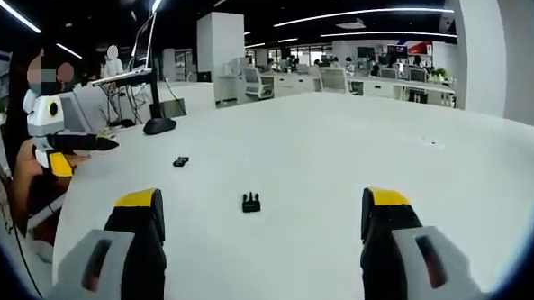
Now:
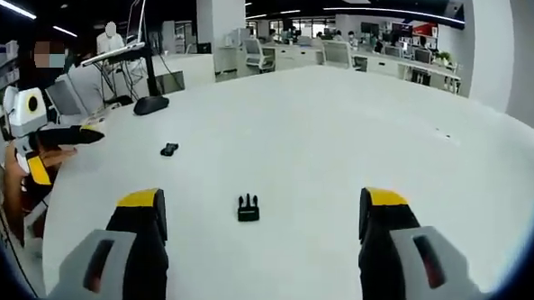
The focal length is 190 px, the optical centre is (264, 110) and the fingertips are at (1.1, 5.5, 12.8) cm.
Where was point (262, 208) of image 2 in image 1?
[264, 205]
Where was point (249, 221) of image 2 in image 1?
[252, 211]
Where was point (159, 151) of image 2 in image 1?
[172, 163]
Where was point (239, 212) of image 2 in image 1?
[244, 205]
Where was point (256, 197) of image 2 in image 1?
[257, 195]
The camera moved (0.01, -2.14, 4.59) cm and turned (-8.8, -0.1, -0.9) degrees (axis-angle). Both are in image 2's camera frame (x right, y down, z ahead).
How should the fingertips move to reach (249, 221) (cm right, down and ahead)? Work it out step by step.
Same point in image 1: (252, 211)
Lens distortion: noticeable, but triangulation still works here
With the camera's turn undone = (252, 211) rotated by (8.8, 0.1, 0.9) degrees = (252, 176)
Disparity in y = 176 - 221 = -45 px
Pixels from centre = 176 - 110 = 66 px
Depth = (focal length * move down - pixels from centre * move ahead) / disparity = (190 * (-2.14) - 66 * 4.59) / (-45) = (-406.6 - 302.94) / (-45) = -709.54 / (-45) = 15.8 cm
Right of the camera ≈ -1.4 cm
Down from the camera ≈ 10.5 cm
From the fingertips = (right, down, depth) - fingertips = (-1.4, 10.5, 15.8) - (1.1, 5.5, 12.8) = (-2.5, 5.0, 3.0) cm
Between the fingers? no
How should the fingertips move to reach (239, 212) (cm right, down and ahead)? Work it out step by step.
Same point in image 1: (244, 205)
Lens distortion: noticeable, but triangulation still works here
With the camera's turn undone = (244, 205) rotated by (8.8, 0.1, 0.9) degrees = (244, 171)
Disparity in y = 171 - 212 = -41 px
Pixels from centre = 171 - 110 = 61 px
Depth = (focal length * move down - pixels from centre * move ahead) / disparity = (190 * (-2.14) - 61 * 4.59) / (-41) = (-406.6 - 279.99) / (-41) = -686.59 / (-41) = 16.7 cm
Right of the camera ≈ -2.4 cm
Down from the camera ≈ 10.0 cm
From the fingertips = (right, down, depth) - fingertips = (-2.4, 10.0, 16.7) - (1.1, 5.5, 12.8) = (-3.5, 4.5, 3.9) cm
Between the fingers? no
